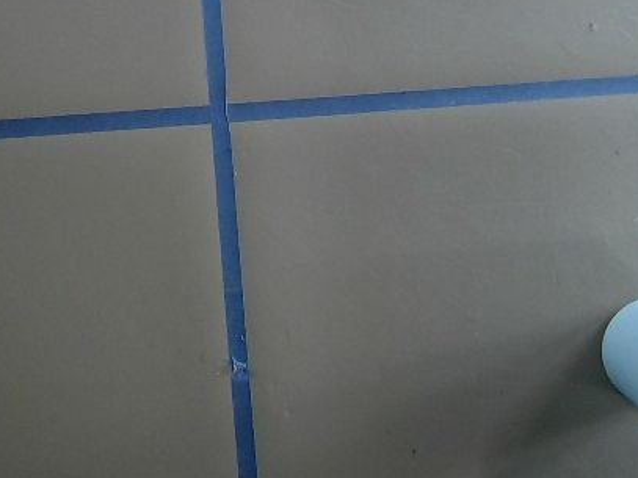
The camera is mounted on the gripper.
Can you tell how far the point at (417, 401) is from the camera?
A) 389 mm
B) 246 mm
A

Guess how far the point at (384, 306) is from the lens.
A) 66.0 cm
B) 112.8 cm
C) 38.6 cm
C

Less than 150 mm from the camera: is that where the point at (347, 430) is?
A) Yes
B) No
B

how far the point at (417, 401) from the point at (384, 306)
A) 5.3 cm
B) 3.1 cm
A

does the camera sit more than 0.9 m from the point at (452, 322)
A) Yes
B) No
B

